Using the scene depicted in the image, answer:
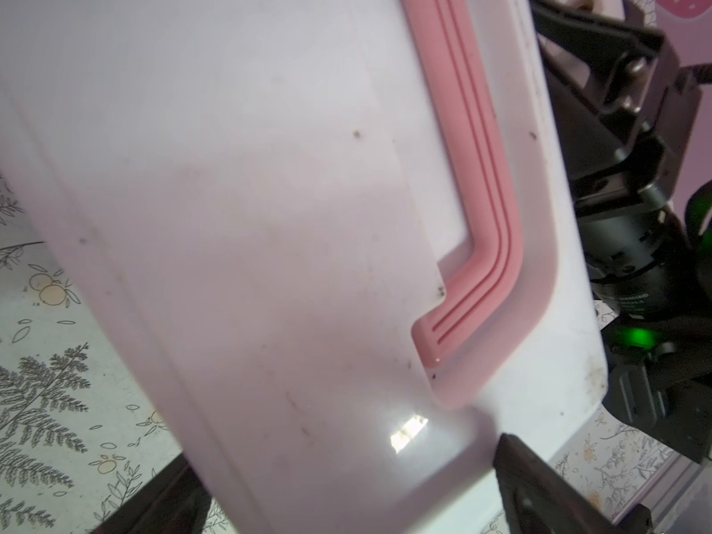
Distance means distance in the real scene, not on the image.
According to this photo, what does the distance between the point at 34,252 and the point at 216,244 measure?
0.526 ft

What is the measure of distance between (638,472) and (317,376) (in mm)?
525

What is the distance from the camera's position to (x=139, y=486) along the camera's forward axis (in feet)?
0.553

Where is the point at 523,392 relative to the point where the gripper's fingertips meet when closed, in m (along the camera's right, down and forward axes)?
(0.055, -0.016, 0.003)

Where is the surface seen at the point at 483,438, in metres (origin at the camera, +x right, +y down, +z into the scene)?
(0.040, 0.050, 0.091)

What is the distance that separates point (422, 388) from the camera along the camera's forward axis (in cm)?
8.3

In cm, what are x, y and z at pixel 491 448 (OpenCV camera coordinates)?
(4.3, 5.4, 9.2)

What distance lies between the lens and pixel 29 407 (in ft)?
0.494

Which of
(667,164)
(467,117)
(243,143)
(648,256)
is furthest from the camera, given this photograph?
(648,256)

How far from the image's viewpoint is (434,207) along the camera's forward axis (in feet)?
0.276

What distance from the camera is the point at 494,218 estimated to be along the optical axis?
0.286 feet

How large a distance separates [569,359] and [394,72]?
4.09 inches

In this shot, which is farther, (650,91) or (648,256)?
(648,256)

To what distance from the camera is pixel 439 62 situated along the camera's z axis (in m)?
0.078

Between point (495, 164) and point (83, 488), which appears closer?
point (495, 164)

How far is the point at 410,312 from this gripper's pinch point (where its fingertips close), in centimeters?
4.7

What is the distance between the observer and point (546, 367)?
9.8 centimetres

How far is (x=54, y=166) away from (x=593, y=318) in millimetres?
152

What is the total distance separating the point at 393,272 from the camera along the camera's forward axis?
0.075 meters

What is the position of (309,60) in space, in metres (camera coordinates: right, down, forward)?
(-0.010, -0.040, 0.064)

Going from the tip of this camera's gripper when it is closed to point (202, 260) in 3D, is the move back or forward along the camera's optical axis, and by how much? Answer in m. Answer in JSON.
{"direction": "back", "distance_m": 0.033}

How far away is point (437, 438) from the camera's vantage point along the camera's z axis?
0.085 metres

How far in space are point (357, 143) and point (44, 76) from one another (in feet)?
0.179

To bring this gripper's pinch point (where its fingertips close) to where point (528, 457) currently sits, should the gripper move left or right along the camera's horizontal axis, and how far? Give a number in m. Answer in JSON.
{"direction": "right", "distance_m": 0.046}

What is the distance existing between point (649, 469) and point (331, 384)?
54.2 centimetres

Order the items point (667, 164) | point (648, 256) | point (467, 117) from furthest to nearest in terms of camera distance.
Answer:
1. point (648, 256)
2. point (667, 164)
3. point (467, 117)

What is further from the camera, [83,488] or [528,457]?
[83,488]
